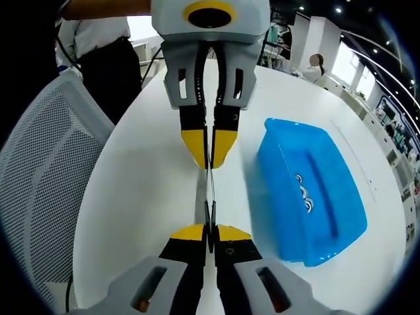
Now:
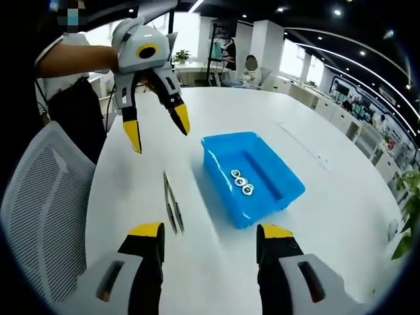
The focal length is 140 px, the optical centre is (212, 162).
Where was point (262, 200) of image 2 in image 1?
[319, 228]
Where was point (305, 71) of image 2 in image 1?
[357, 80]
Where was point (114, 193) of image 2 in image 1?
[125, 169]
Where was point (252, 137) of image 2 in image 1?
[322, 136]
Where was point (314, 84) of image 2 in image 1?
[363, 97]
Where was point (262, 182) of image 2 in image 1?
[322, 200]
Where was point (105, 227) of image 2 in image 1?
[103, 212]
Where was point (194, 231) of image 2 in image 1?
hidden
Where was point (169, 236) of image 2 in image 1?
hidden
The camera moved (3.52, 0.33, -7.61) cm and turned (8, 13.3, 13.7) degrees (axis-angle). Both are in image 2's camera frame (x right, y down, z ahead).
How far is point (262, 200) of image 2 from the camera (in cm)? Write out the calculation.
Match in image 1: (319, 228)
Lens distortion: too large to triangulate
Depth by eye ≈ 22.3 cm
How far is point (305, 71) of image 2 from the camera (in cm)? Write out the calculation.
Match in image 1: (357, 80)
Lens distortion: too large to triangulate
Depth by eye ≈ 360.1 cm
